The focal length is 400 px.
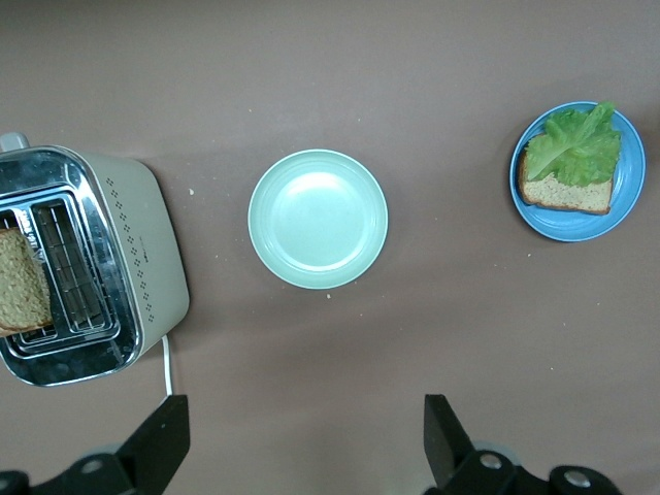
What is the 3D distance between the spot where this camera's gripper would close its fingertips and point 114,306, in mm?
337

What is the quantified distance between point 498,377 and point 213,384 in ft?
1.475

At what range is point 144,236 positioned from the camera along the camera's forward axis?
1.569 ft

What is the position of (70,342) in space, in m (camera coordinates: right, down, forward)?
(-0.279, 0.097, 0.421)

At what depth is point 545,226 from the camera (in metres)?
0.586

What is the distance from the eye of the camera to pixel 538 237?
602mm

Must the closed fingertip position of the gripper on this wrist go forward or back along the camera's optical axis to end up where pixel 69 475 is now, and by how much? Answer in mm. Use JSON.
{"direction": "back", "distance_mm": 64}

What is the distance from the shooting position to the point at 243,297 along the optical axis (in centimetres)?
60.5

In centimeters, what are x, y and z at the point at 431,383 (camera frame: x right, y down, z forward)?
(15.5, 20.8, 63.1)

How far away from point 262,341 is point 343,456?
0.233 meters

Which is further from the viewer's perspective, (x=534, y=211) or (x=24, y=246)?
(x=534, y=211)

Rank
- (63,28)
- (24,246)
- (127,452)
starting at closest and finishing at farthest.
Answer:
(127,452), (24,246), (63,28)

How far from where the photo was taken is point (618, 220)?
0.578 meters

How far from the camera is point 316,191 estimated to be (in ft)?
1.894

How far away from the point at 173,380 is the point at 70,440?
197mm

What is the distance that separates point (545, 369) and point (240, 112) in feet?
2.003

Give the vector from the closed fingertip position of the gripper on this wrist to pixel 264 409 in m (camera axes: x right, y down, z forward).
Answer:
(-0.099, 0.188, 0.467)

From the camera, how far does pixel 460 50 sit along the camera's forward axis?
0.561m

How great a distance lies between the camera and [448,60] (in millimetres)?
563

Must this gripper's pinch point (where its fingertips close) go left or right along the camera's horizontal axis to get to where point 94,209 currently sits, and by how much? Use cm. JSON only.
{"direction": "left", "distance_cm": 23.4}

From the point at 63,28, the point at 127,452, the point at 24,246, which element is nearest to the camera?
the point at 127,452

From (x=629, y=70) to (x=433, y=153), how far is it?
304mm

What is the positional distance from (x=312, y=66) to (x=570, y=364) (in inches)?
23.78

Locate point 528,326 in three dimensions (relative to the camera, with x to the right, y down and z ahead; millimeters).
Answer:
(305, 117, 621)

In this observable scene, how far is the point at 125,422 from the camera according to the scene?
24.71 inches

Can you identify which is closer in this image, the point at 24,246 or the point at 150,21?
the point at 24,246
